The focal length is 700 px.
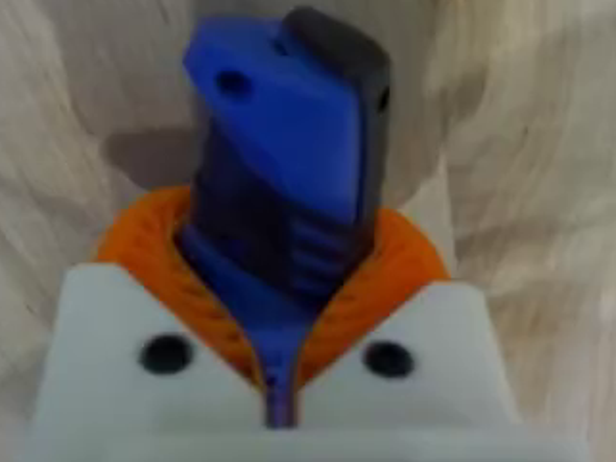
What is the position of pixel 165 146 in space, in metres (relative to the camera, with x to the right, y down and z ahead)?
(-0.039, -0.023, 0.190)

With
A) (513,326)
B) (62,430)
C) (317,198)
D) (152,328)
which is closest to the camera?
(62,430)

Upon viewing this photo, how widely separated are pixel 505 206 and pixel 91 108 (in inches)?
4.91

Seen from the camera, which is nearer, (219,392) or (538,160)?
(219,392)

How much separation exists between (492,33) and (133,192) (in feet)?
0.35

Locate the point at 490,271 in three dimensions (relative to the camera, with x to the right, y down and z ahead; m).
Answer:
(0.059, 0.013, 0.236)

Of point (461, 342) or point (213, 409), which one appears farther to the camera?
point (461, 342)

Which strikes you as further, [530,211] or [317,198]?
[530,211]

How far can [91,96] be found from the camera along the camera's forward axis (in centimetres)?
17.7

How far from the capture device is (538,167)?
208 mm

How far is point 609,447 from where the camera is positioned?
1.055 feet

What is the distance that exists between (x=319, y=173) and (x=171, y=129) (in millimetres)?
47

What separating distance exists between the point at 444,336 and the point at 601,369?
15.4 cm

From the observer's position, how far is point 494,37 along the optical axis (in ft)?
0.58

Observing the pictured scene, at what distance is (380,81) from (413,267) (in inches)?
1.77

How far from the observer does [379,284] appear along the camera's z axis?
166 millimetres

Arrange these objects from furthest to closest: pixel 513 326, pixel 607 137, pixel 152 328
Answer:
1. pixel 513 326
2. pixel 607 137
3. pixel 152 328

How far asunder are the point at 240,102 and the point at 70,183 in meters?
0.07

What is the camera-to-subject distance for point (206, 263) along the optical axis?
0.17 metres

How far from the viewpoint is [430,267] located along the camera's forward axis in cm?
17.2

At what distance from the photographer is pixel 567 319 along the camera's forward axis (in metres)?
0.26

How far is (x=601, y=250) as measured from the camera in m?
0.23

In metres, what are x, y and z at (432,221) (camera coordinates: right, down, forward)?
(0.038, -0.003, 0.219)
